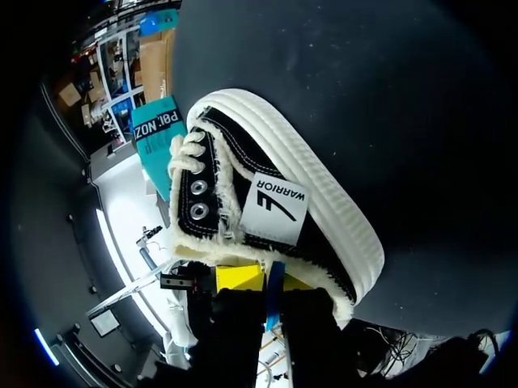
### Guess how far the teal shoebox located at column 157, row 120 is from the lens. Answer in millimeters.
Roughly 363 mm.

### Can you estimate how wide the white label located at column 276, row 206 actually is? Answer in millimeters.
Roughly 35 mm.

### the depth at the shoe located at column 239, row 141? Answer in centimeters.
Roughly 11.9 cm.

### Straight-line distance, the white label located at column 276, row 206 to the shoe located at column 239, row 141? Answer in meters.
Roughly 0.059 m.

